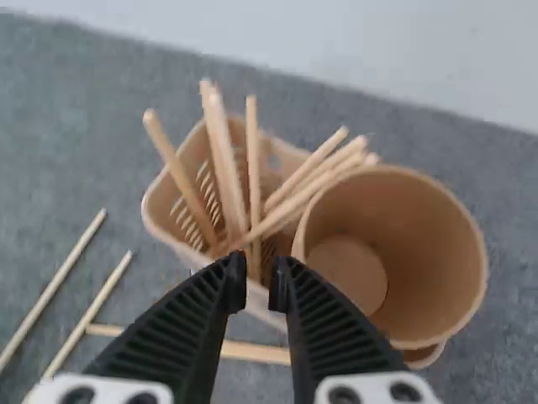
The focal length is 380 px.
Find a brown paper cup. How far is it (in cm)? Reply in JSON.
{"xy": [389, 236], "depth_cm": 20.9}
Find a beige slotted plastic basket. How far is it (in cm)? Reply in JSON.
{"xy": [166, 218], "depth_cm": 19.3}
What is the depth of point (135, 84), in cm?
39.4
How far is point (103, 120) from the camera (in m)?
0.374
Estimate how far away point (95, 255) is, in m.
0.321
